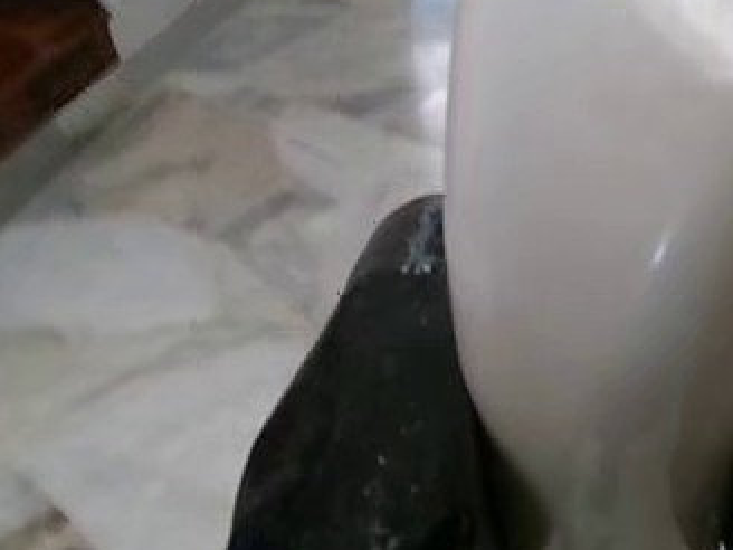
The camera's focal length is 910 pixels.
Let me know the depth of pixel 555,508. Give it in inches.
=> The camera is 2.5 inches from pixel 555,508.
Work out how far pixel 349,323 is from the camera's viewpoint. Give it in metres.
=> Close to 0.065 metres.
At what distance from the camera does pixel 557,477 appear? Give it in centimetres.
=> Approximately 6.1 centimetres.
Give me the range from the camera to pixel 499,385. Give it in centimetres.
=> 5.9 centimetres, roughly.
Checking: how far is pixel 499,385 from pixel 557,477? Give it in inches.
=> Approximately 0.3 inches.
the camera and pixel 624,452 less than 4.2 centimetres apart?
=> no
